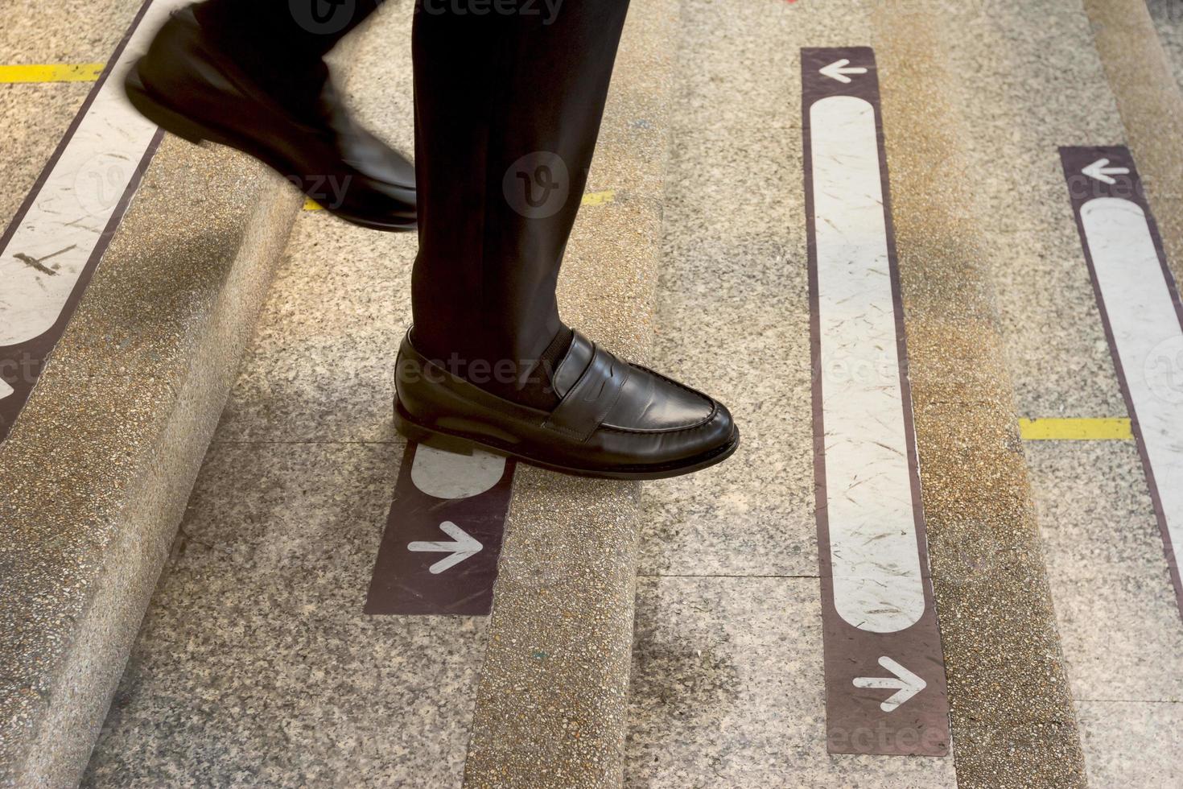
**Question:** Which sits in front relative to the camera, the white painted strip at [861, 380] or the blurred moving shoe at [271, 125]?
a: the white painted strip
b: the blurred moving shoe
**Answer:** b

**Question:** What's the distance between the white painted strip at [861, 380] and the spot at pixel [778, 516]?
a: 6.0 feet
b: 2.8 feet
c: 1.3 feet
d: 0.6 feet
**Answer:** d

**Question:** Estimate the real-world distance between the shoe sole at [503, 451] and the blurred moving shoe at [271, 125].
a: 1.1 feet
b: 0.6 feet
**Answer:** a

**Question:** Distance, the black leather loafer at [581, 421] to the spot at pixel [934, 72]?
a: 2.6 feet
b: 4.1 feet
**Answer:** a

